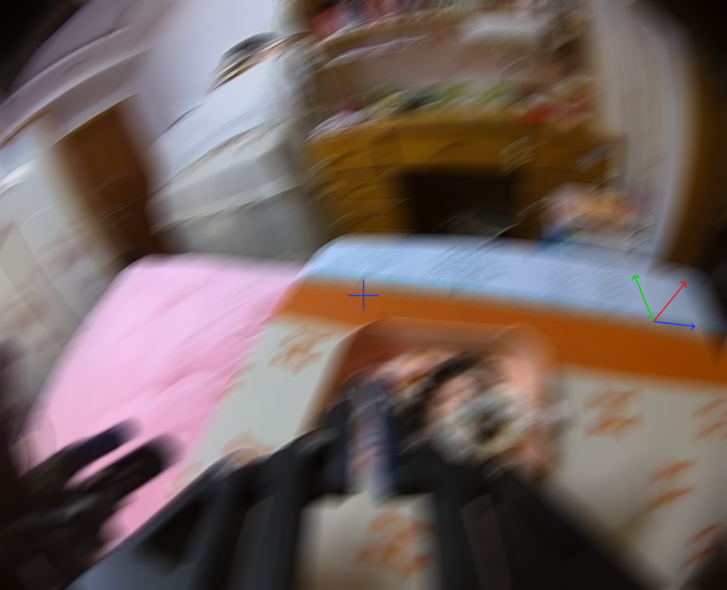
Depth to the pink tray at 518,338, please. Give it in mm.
Maybe 205 mm.
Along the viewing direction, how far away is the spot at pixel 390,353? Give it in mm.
271 mm.
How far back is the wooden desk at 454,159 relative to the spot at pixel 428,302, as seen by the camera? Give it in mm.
The wooden desk at 454,159 is 499 mm farther back.
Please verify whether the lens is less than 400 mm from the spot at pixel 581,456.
Yes
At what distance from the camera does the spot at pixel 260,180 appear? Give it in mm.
The spot at pixel 260,180 sits about 1114 mm away.
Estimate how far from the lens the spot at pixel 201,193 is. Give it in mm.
The depth is 1326 mm.
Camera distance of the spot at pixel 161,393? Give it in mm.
About 519 mm.
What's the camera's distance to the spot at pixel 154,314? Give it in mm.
Depth: 778 mm.
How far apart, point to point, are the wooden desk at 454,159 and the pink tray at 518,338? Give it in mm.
It's about 845 mm.
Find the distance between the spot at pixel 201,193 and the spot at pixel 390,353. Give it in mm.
They're about 1628 mm apart.
